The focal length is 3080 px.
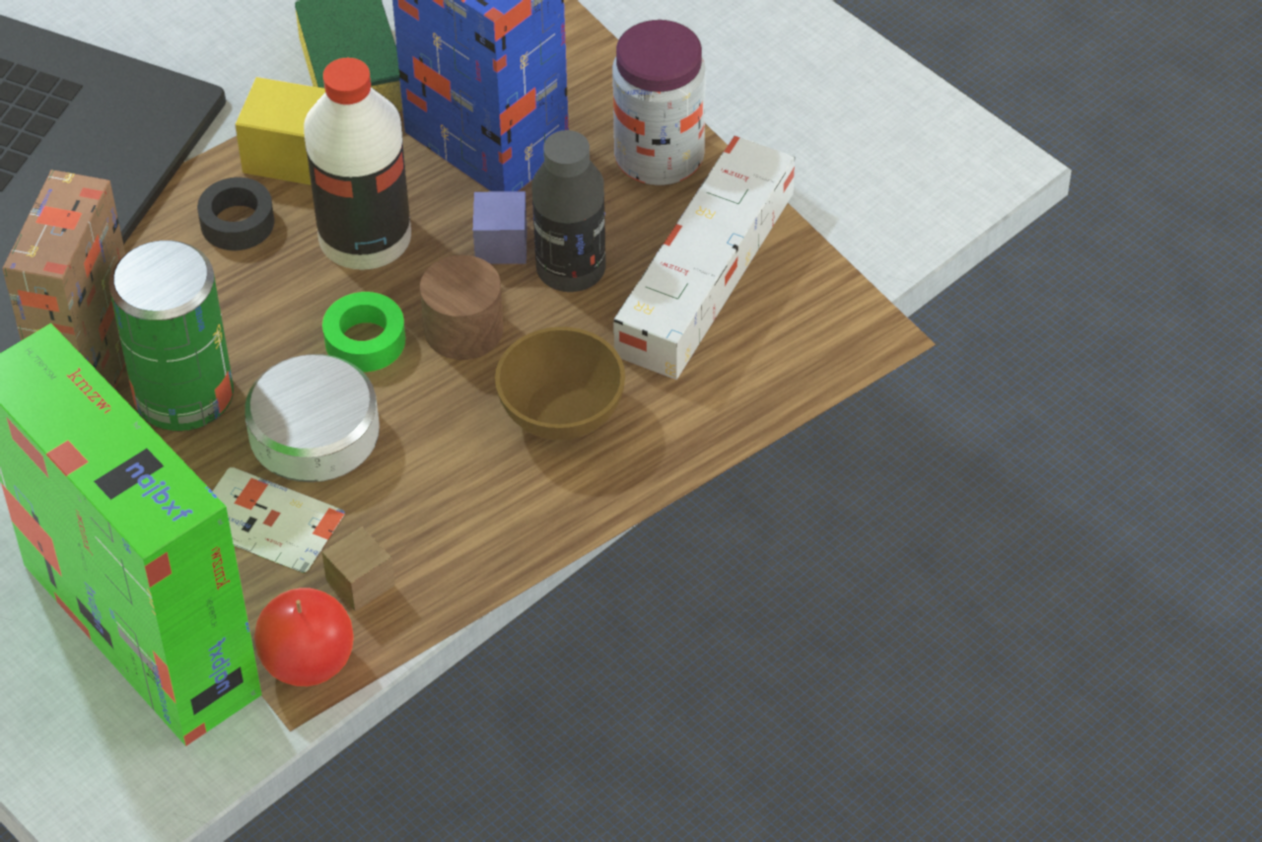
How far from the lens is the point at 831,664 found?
2787 mm

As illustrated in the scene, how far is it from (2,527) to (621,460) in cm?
40.0

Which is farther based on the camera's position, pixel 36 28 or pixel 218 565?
pixel 36 28

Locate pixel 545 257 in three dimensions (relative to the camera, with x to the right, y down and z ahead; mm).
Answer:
(-57, -110, 2072)

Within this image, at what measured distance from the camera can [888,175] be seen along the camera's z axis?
2155 millimetres

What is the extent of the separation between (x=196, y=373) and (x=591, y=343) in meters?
0.26

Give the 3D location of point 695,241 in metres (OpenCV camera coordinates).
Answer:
(0.043, -0.121, 2.066)

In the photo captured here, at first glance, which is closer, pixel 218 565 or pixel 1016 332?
pixel 218 565

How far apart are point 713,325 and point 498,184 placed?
0.618ft

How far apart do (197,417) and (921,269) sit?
50.0 cm

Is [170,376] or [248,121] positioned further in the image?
[248,121]

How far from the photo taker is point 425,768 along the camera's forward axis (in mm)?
2722

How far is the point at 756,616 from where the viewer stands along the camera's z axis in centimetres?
281.9

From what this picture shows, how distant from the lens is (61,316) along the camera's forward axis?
1935 mm

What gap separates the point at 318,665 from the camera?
1.86m

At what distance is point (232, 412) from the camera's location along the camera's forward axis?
2029 mm

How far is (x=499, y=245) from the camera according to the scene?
209.3 centimetres
